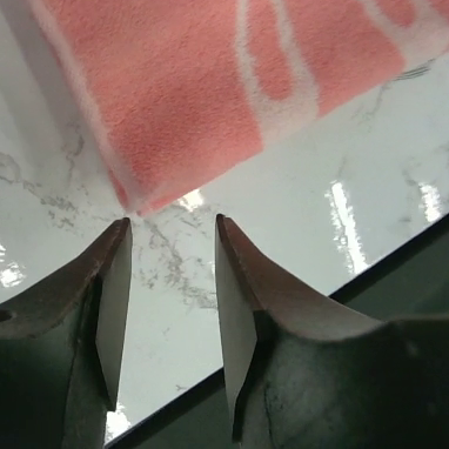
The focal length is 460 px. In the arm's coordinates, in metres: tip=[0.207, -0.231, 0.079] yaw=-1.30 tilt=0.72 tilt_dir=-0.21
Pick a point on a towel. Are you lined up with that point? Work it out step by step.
Towel: at (212, 18)
Where the gripper would land if lowered straight down: (135, 196)
Offset right in the picture ≈ 0.035 m
Offset up in the picture ≈ 0.068 m
Picture right, in the arm's axes = (cos(yaw), sin(yaw)) = (cos(-1.30), sin(-1.30)) = (0.267, -0.964)
Picture up, in the arm's axes = (-sin(yaw), cos(yaw)) = (0.964, 0.267)
Move = offset right · picture right + offset up · picture up = 0.035 · (0.267, -0.964) + 0.068 · (0.964, 0.267) = (0.075, -0.016) m
Goal = tip + move = (0.207, -0.231) + (0.075, -0.016) = (0.282, -0.247) m
Length of the move = √(0.075² + (-0.016)²) = 0.077 m
Lined up (within 0.02 m)? 0.077 ≥ 0.02, so no
